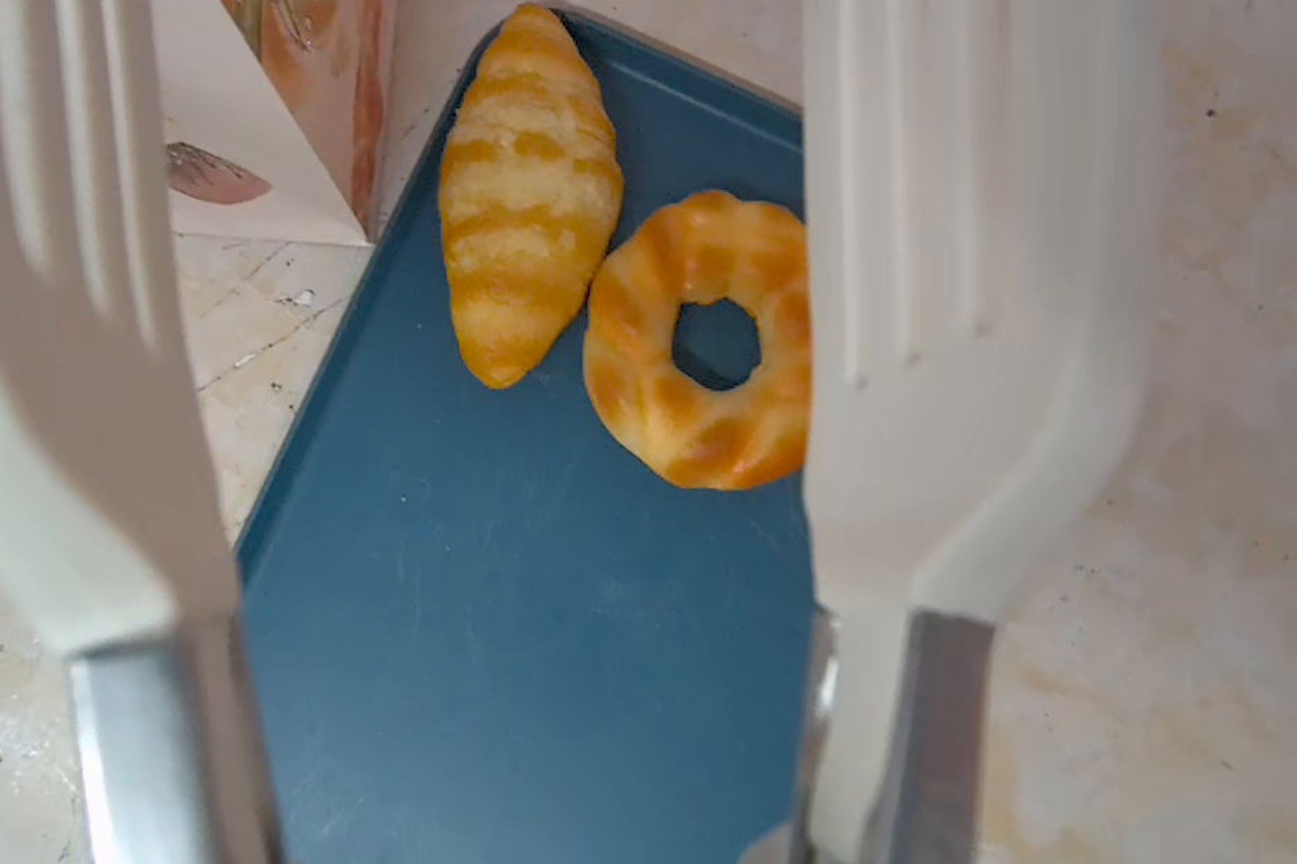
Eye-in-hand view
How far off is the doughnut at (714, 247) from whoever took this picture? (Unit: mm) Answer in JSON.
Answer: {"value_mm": 346}
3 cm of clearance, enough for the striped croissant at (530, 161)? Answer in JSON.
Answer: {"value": false}
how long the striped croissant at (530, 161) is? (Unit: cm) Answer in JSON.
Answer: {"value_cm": 12.2}
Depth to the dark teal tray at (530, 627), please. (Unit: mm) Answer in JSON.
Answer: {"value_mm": 353}
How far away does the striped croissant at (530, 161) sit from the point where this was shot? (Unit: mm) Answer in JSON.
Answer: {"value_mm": 327}
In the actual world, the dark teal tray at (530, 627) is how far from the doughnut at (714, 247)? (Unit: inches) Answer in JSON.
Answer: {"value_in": 5.9}
